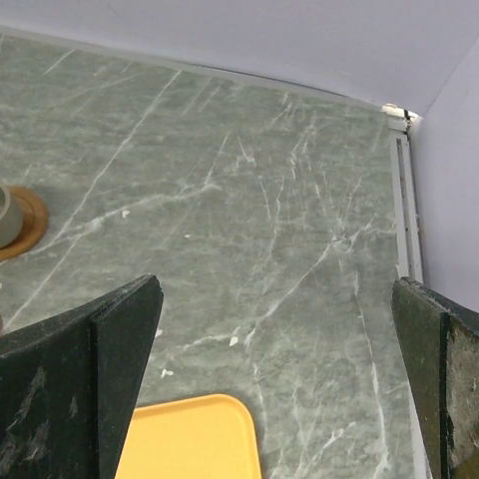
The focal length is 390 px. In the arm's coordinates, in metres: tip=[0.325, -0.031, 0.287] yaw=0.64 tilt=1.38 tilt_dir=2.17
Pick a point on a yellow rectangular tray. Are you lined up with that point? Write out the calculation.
Yellow rectangular tray: at (198, 438)
Where the gripper would land if lowered straight down: (233, 384)
Error right in the picture: about -0.029 m
Error up in the picture: about -0.049 m
Picture right, in the arm's axes = (cos(yaw), sin(yaw)) = (cos(0.64), sin(0.64)) = (0.802, 0.597)
Picture up, in the arm's axes = (-sin(yaw), cos(yaw)) = (-0.597, 0.802)
Move = error right * picture right + error up * picture up = -0.029 * (0.802, 0.597) + (-0.049) * (-0.597, 0.802) = (0.006, -0.057) m
New position = tip + move = (0.325, -0.031) + (0.006, -0.057) = (0.331, -0.088) m
Length of the move = sqrt(0.006^2 + (-0.057)^2) = 0.057 m
Lined up (within 0.02 m)? 0.057 >= 0.02, so no
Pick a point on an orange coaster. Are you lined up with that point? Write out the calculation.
Orange coaster: at (31, 205)
Where the gripper would land if lowered straight down: (233, 384)
Error right in the picture: about -0.235 m
Error up in the picture: about 0.178 m
Picture right, in the arm's axes = (cos(yaw), sin(yaw)) = (cos(0.64), sin(0.64)) = (0.802, 0.597)
Picture up, in the arm's axes = (-sin(yaw), cos(yaw)) = (-0.597, 0.802)
Move = error right * picture right + error up * picture up = -0.235 * (0.802, 0.597) + 0.178 * (-0.597, 0.802) = (-0.295, 0.002) m
New position = tip + move = (0.325, -0.031) + (-0.295, 0.002) = (0.030, -0.029) m
Length of the move = sqrt((-0.295)^2 + 0.002^2) = 0.295 m
Lined up (within 0.02 m)? 0.295 >= 0.02, so no
